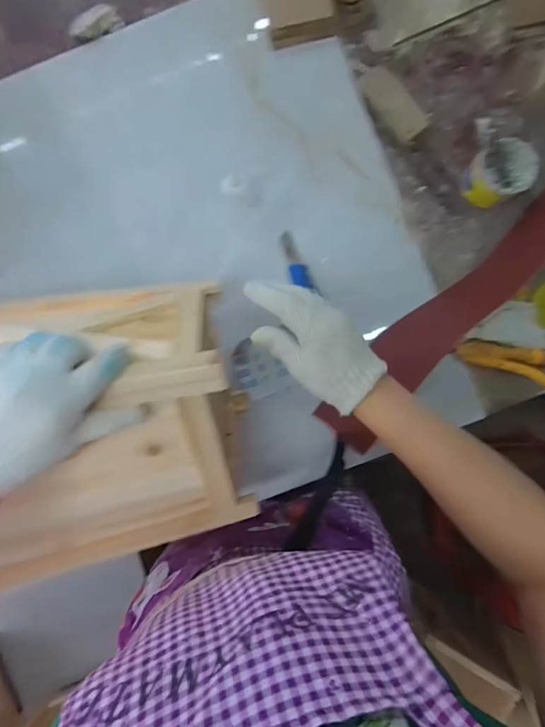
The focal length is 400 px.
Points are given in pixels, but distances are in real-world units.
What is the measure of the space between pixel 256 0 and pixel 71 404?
64.7 cm

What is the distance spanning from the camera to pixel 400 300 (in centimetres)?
58.9

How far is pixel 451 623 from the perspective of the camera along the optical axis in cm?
105.8

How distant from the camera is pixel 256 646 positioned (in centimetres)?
24.4

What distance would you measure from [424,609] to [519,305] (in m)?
0.95

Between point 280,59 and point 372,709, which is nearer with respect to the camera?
point 372,709

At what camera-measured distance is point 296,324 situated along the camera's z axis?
370 millimetres

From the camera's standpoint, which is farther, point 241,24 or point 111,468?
point 241,24

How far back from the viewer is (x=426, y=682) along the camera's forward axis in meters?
0.22

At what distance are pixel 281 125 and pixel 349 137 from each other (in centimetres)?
10.0

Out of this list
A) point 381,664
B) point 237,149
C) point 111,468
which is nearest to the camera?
point 381,664

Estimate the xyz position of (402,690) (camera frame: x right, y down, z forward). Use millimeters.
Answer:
(70, 175, 219)

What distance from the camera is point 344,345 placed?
36.8 cm

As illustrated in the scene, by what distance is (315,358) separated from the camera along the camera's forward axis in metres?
0.37

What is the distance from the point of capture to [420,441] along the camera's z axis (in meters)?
0.37

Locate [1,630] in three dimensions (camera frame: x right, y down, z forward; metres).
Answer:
(-0.568, 0.559, 0.854)

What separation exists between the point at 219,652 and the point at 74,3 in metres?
0.88

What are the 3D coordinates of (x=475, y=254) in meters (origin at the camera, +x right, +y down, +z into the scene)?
(0.298, -0.161, 0.585)

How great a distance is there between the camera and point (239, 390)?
586mm

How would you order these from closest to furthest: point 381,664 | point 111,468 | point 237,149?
point 381,664 < point 111,468 < point 237,149

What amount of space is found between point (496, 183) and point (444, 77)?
0.648 feet

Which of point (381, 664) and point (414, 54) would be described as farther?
point (414, 54)

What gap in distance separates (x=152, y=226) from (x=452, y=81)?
1.641 feet
